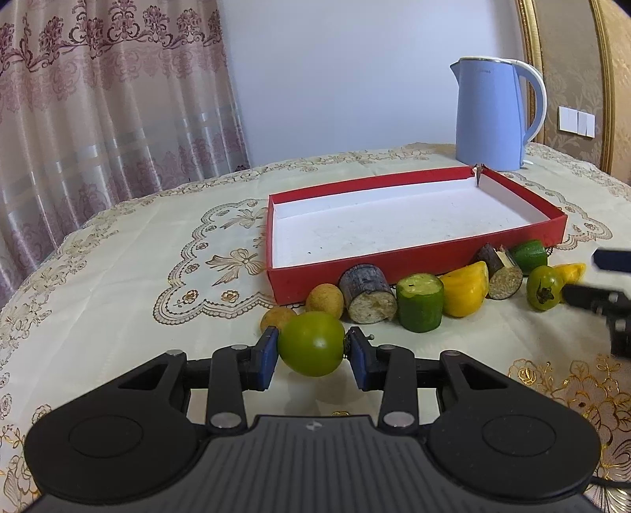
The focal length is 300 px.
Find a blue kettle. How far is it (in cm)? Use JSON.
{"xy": [489, 115], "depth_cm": 44.1}
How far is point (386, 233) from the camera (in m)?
0.313
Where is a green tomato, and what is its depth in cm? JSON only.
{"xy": [312, 343], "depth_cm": 13.2}
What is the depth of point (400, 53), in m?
0.911
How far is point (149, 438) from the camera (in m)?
0.048
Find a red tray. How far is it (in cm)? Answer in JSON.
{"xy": [426, 261], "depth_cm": 22.8}
